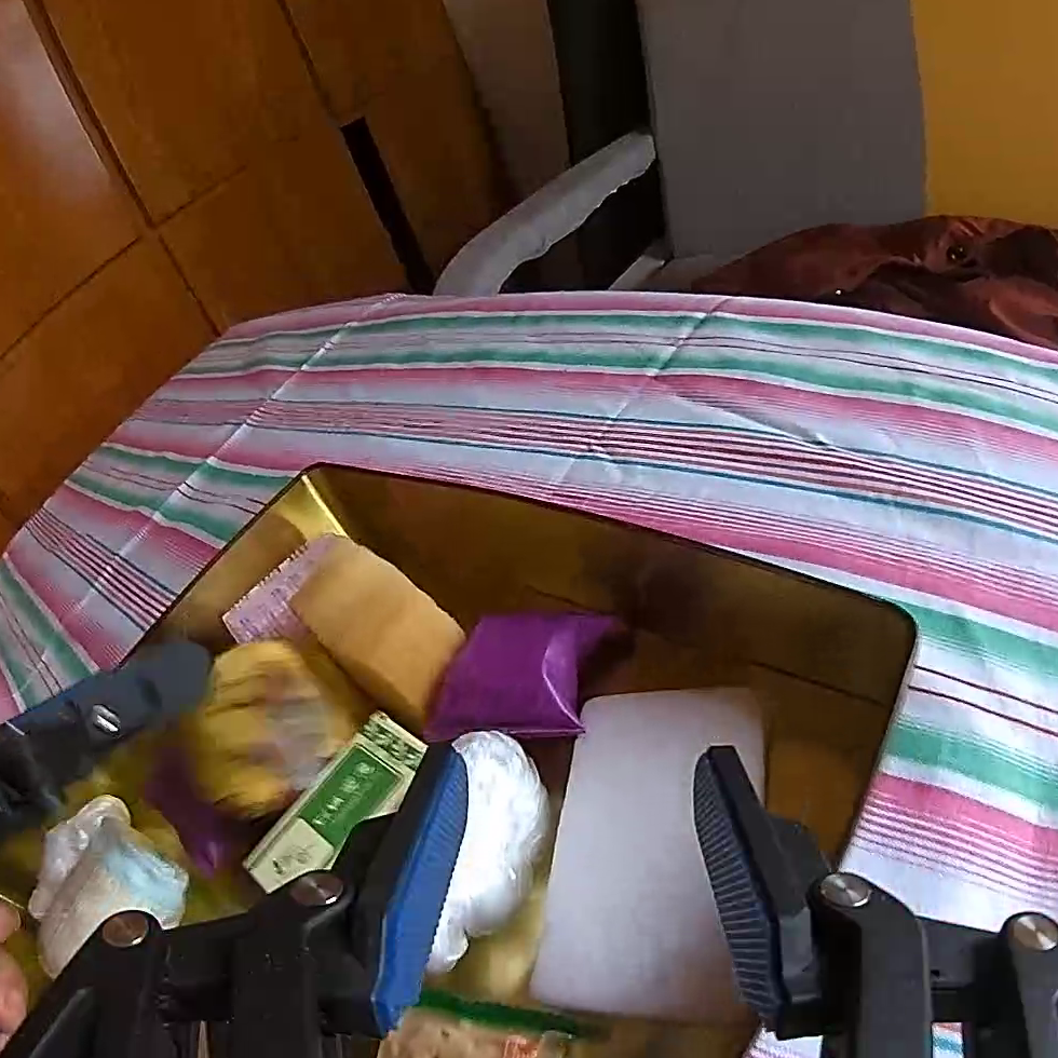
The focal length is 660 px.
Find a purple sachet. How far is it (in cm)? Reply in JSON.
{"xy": [513, 681], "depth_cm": 20.8}
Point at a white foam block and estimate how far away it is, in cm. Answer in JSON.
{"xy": [633, 939], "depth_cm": 15.2}
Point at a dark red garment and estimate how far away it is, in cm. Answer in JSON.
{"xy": [950, 267], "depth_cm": 43.9}
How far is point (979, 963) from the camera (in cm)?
6.5
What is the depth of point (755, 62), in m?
0.627
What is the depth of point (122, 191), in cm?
60.7
